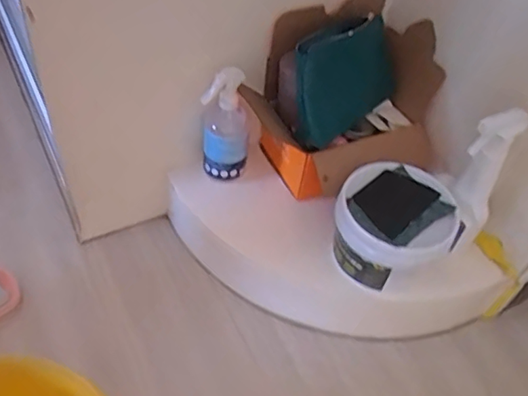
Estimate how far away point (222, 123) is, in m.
0.816
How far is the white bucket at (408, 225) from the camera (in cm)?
77.6
